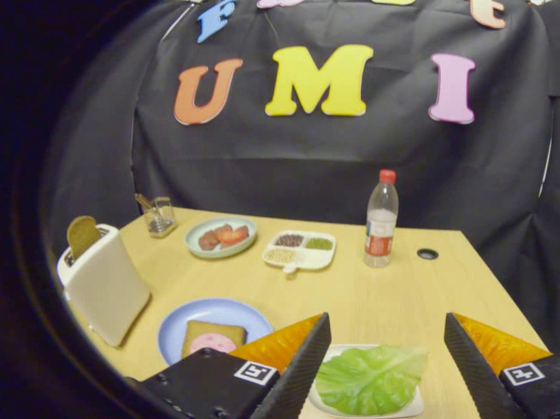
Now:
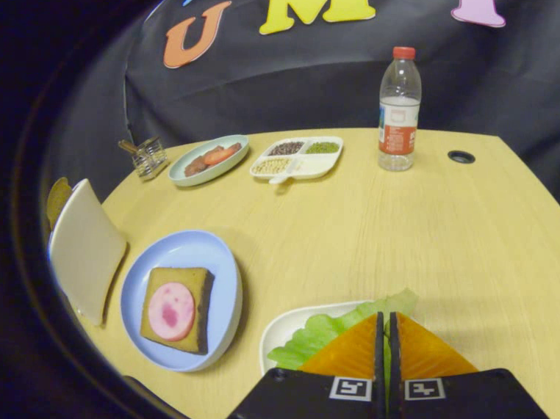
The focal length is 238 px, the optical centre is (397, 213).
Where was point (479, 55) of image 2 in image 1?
[449, 152]
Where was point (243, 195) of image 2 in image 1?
[259, 275]
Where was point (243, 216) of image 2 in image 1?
[262, 294]
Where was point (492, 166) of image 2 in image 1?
[452, 261]
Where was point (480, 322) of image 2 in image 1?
[438, 369]
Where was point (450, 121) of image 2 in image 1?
[421, 216]
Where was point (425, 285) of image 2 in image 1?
[400, 348]
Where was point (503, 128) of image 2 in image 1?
[465, 221]
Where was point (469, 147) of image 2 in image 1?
[434, 245]
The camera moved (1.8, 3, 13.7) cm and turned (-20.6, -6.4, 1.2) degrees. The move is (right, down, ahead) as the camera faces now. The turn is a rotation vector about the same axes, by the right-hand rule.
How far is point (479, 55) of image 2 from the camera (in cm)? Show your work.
Same point in image 1: (449, 152)
Lens distortion: too large to triangulate
Depth by eye ≈ 51.2 cm
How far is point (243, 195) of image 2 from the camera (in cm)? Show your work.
Same point in image 1: (259, 275)
Lens distortion: too large to triangulate
Depth by eye ≈ 33.2 cm
